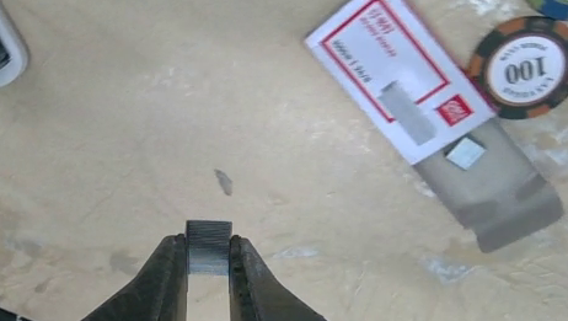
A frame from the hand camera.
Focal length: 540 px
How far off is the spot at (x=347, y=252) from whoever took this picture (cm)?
26 centimetres
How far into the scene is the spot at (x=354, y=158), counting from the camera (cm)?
24 centimetres
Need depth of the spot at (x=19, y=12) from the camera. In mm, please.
228 millimetres
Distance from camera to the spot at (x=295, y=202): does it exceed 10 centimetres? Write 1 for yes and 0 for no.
1
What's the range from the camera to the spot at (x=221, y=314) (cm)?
29 centimetres
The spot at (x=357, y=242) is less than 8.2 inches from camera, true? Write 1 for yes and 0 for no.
0
